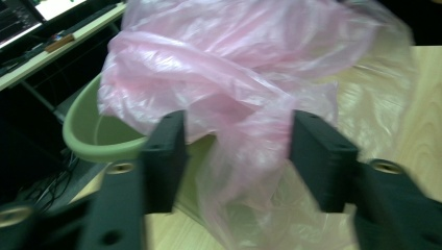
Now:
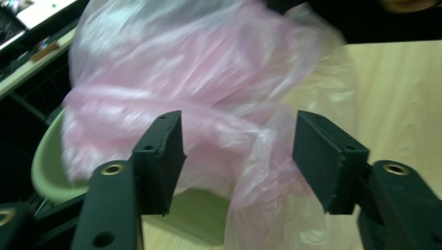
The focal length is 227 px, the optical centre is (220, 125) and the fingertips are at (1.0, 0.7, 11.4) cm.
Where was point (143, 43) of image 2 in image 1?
[187, 1]
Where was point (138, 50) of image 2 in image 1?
[182, 5]
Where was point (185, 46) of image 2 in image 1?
[224, 10]
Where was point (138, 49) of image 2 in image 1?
[182, 4]
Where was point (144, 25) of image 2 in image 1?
out of view
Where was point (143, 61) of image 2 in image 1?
[184, 17]
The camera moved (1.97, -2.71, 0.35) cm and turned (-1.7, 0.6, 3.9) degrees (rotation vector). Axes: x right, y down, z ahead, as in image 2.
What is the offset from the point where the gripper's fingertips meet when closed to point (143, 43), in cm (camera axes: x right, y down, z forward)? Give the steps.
In image 1: (187, 1)
Lens distortion: small
Without the rotation = (187, 1) rotated by (1.7, -0.6, -3.9) degrees = (175, -5)
Shift in y = -5 - 43 = -48 px
Pixels from centre = -5 - 125 = -130 px
Depth = (focal length * move down - pixels from centre * move ahead) / shift = (227 * (-2.71) - (-130) * 0.35) / (-48) = (-615.17 - (-45.5)) / (-48) = -569.67 / (-48) = 11.9 cm
Right of the camera = (x - centre x) * depth / focal length = (143 - 220) * 11.9 / 227 = -4.0 cm
Down from the camera = (y - centre y) * depth / focal length = (43 - 125) * 11.9 / 227 = -4.3 cm
Offset = (right, down, depth) - fingertips = (-4.0, -4.3, 11.9) - (1.0, 0.7, 11.4) = (-5.0, -5.0, 0.5) cm
If I closed now, would that point be between the fingertips? no
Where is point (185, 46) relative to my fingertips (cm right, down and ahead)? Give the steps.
In image 1: (224, 10)
Lens distortion: small
Without the rotation = (224, 10) rotated by (1.7, -0.6, -3.9) degrees = (213, 1)
Shift in y = 1 - 46 = -45 px
Pixels from centre = 1 - 125 = -124 px
Depth = (focal length * move down - pixels from centre * move ahead) / shift = (227 * (-2.71) - (-124) * 0.35) / (-45) = (-615.17 - (-43.4)) / (-45) = -571.77 / (-45) = 12.7 cm
Right of the camera = (x - centre x) * depth / focal length = (185 - 220) * 12.7 / 227 = -2.0 cm
Down from the camera = (y - centre y) * depth / focal length = (46 - 125) * 12.7 / 227 = -4.4 cm
Offset = (right, down, depth) - fingertips = (-2.0, -4.4, 12.7) - (1.0, 0.7, 11.4) = (-3.0, -5.1, 1.3) cm
If I closed now, would that point be between the fingertips? no
